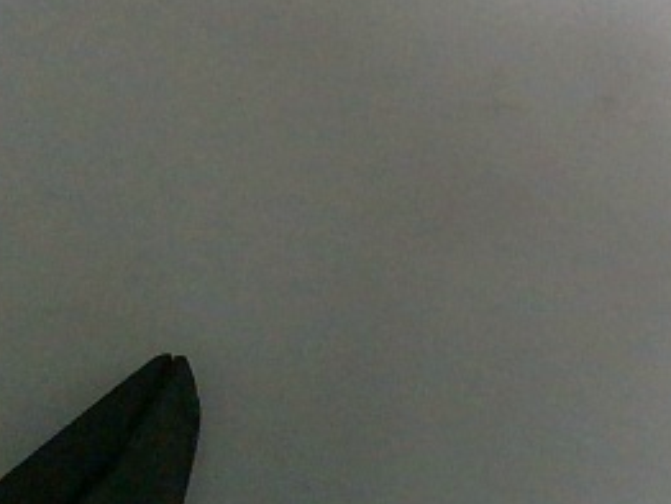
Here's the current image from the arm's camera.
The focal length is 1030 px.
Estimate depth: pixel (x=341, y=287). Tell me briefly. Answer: Pixel (x=341, y=287) appears at a camera distance of 11.5 cm.
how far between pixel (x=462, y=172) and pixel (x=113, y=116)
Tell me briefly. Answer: In the real scene, pixel (x=462, y=172) and pixel (x=113, y=116) are separated by 4.2 cm, point to point.
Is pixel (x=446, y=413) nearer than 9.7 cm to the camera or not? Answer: no
